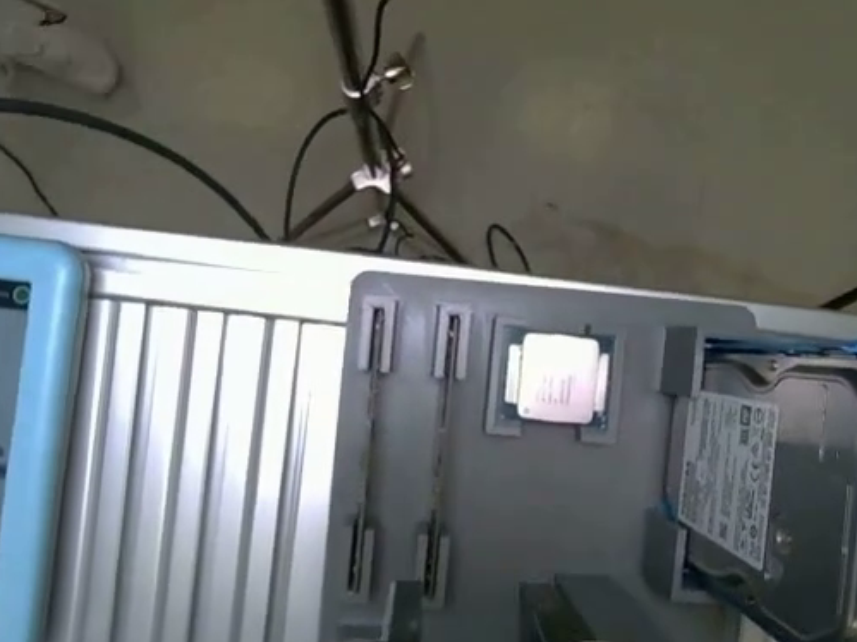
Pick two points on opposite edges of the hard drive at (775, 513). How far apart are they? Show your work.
True span ≈ 9.9 cm
Edge pixels: (763, 626), (793, 357)
Apparent span = sqrt((793 - 763)^2 + (626 - 357)^2) = 271 px
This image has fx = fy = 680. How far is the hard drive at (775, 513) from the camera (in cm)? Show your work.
Depth = focal length * true span / apparent span = 680 * 9.9 / 271 = 24.8 cm
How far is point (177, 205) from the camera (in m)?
1.190
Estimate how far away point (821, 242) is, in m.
1.218
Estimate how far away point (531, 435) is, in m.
0.342
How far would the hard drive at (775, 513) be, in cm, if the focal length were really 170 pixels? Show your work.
Depth = focal length * true span / apparent span = 170 * 9.9 / 271 = 6.2 cm
